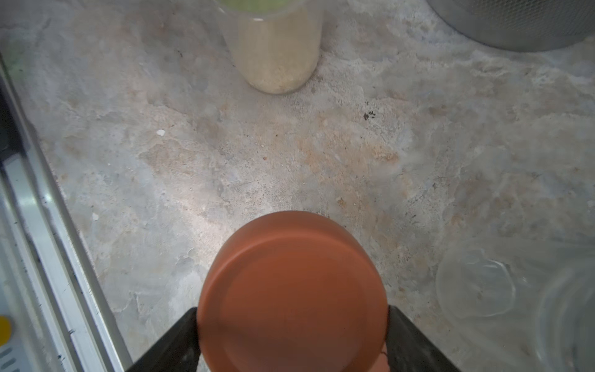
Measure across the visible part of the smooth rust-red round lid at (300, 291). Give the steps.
True span ≈ 7.0 cm
Edge pixels: (201, 291), (385, 291)
Apparent span = 385 - 201 = 184 px
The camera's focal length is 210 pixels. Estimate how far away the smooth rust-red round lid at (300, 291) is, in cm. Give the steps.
Distance = focal length × true span / apparent span = 210 × 7.0 / 184 = 8.0 cm
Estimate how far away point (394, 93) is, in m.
0.212
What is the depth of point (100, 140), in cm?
23.3
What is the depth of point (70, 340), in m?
0.215
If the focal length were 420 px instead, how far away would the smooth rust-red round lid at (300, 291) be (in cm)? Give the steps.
Distance = focal length × true span / apparent span = 420 × 7.0 / 184 = 16.0 cm
